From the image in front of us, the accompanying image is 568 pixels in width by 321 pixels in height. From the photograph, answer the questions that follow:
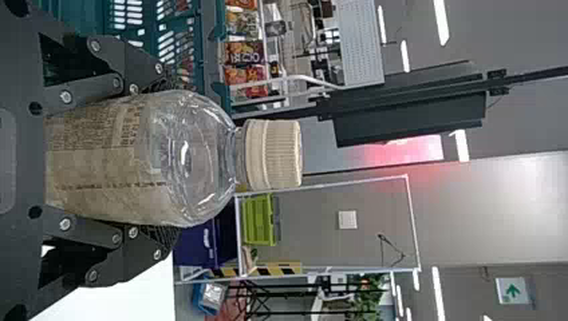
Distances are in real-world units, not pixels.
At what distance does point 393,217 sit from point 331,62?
7629 mm

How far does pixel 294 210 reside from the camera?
2177 mm

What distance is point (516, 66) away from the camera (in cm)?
244.8

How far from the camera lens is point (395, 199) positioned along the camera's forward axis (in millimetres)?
2014

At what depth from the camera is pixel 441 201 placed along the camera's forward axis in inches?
76.76

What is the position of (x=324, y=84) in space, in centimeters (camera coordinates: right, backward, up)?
(18.3, -146.2, 37.4)

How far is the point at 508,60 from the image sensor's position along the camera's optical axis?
2.55m

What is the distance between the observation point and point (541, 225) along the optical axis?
1797 mm

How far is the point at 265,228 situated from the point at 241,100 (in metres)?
0.84

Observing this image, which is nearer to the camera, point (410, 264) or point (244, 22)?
point (244, 22)

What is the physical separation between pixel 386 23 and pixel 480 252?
6093 mm

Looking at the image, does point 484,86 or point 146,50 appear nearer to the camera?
point 146,50

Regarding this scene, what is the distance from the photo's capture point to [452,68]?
1.41m

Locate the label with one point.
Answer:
(101, 161)

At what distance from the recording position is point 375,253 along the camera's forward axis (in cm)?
200.4

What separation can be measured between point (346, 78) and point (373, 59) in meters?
0.16

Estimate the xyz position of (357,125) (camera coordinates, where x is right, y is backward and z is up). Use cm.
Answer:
(34.2, -144.9, 17.1)

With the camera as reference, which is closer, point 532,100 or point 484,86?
point 484,86
